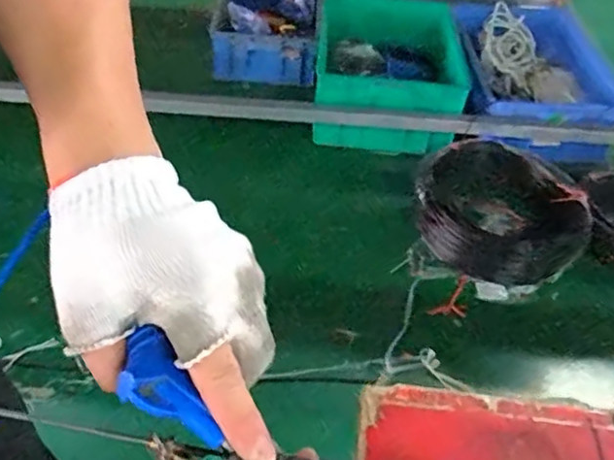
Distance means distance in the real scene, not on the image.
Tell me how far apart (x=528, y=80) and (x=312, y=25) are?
0.726m

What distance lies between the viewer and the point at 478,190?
1.649m

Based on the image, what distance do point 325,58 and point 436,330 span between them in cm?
93.2

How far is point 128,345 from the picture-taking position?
0.306m

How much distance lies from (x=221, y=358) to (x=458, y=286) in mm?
1210

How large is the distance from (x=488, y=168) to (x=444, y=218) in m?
0.235

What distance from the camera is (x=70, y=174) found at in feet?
1.024

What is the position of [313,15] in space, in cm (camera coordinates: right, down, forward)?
(2.1, -73.9, 213.3)

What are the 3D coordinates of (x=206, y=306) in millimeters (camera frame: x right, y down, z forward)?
(-47, 36, 287)

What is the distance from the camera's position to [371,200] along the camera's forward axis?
1669mm

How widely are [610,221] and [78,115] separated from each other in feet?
4.858

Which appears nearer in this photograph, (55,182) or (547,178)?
(55,182)

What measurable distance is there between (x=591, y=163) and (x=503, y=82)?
17.13 inches

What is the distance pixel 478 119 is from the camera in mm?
1751

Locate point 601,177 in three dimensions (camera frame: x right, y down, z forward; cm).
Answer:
(76.5, -13.7, 163.6)

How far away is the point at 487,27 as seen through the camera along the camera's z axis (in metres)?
2.070

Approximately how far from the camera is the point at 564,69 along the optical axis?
81.18 inches

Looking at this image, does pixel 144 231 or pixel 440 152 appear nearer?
pixel 144 231

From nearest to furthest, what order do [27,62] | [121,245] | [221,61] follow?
[121,245], [27,62], [221,61]

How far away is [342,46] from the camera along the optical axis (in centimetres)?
201.1

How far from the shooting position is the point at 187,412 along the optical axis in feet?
0.956

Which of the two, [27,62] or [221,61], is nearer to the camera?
[27,62]

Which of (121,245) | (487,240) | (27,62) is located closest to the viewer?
(121,245)
